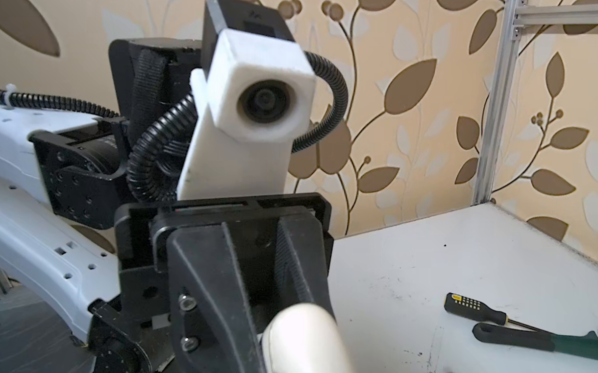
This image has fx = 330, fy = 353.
- lens-to-spot at pixel column 53, row 225 distance: 14.2 in
- lens-to-spot at pixel column 74, row 239 distance: 14.1 in
- lens-to-screwdriver at column 476, row 304 distance: 17.7 in
